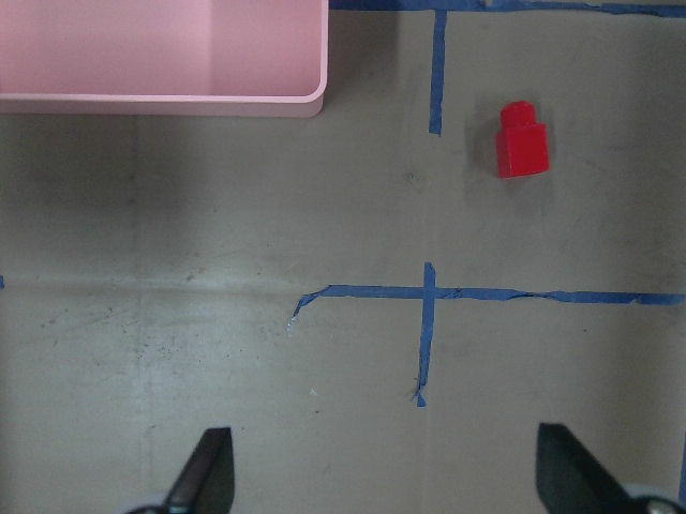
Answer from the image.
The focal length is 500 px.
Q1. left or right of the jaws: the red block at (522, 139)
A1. Right

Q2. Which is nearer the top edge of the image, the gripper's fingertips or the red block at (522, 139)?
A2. The red block at (522, 139)

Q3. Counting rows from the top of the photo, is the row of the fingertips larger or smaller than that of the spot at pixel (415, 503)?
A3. Smaller

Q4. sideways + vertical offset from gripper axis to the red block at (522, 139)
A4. Right 125 mm / up 128 mm

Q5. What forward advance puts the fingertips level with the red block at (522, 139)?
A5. ~238 mm

